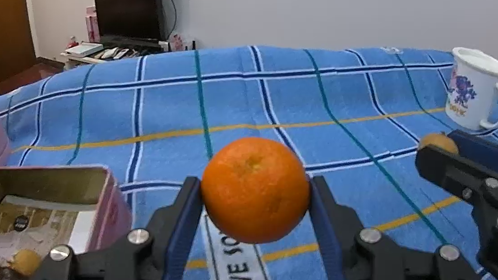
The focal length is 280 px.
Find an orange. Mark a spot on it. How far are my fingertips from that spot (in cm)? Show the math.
Where the fingertips would meet: at (254, 185), depth ≈ 13.1 cm
Orange: at (256, 193), depth ≈ 10.0 cm
Ahead = object depth - fingertip depth = 10.0 - 13.1 = -3.1 cm
Right of the fingertips ≈ 0.1 cm
Down from the fingertips ≈ -0.5 cm
Straight-line distance = √(ahead² + right² + down²) = √((-3.1)² + 0.1² + (-0.5)²) = 3.1 cm
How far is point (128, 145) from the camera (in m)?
0.280
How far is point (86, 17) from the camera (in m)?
2.018
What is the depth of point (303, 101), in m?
0.347
